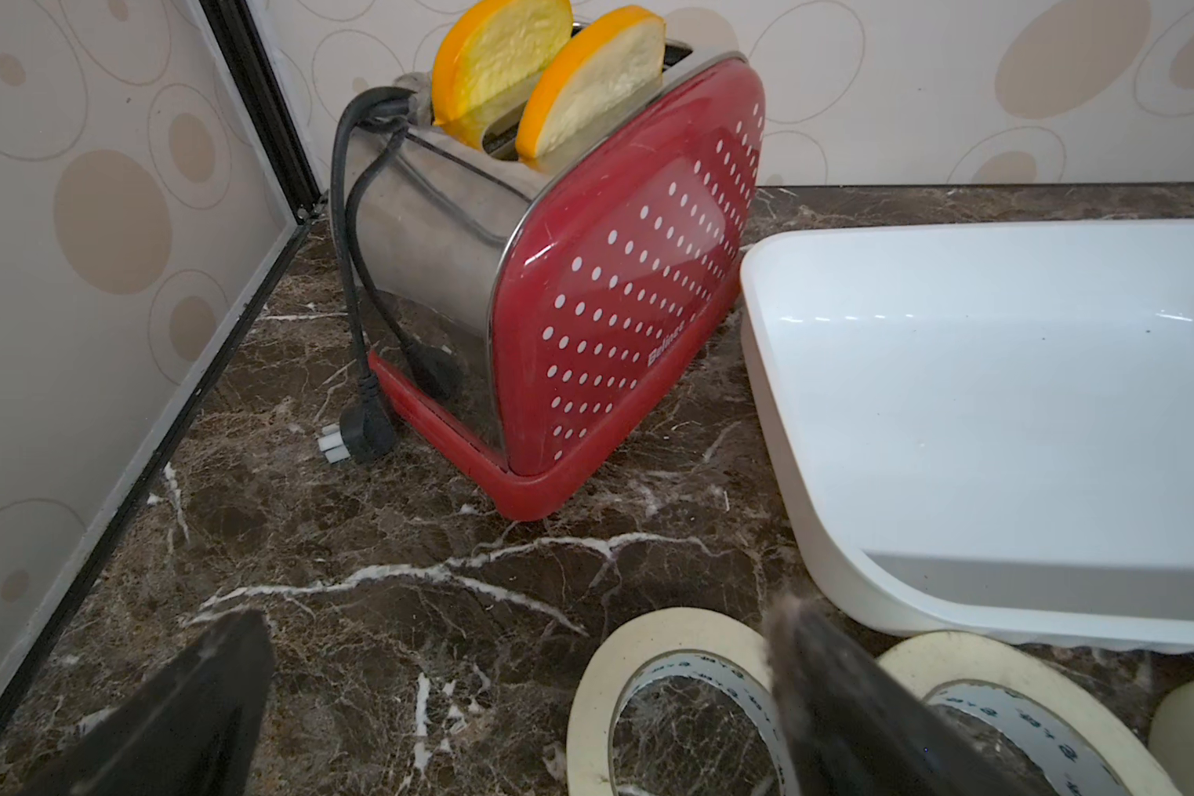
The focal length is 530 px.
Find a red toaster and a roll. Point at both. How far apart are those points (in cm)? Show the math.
Red toaster: at (548, 274), depth ≈ 22.5 cm
Roll: at (960, 670), depth ≈ 23.2 cm
Offset across the image ≈ 24.4 cm
Depth offset = 23.2 - 22.5 = 0.7 cm
Total distance = sqrt(offset across the image^2 + depth offset^2) = sqrt(24.4^2 + 0.7^2) = 24.4 cm
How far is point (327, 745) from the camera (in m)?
0.26
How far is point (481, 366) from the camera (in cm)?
25.7
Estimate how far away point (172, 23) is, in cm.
47.0
